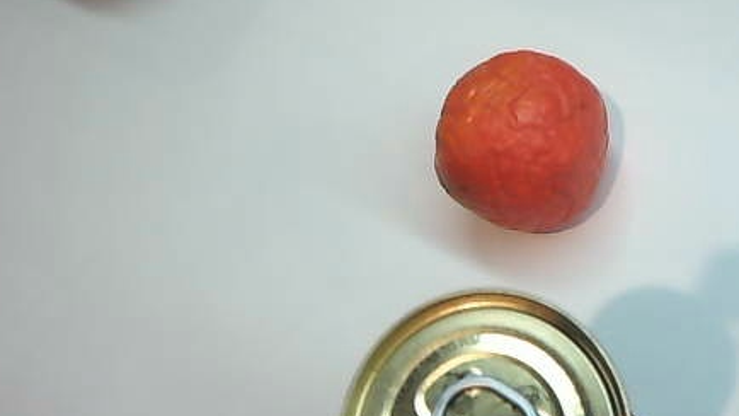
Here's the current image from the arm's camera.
Prompt: Is the round orange-red fruit more than 29 mm wide, edge to edge? (yes/no)
Response: Yes

